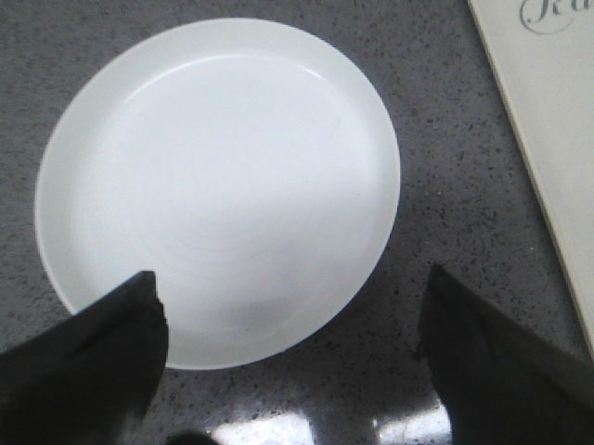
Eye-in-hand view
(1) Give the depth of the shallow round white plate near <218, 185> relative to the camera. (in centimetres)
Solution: It's 24.4 centimetres away.
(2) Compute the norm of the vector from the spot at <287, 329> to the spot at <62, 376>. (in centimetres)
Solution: approx 14.6 centimetres
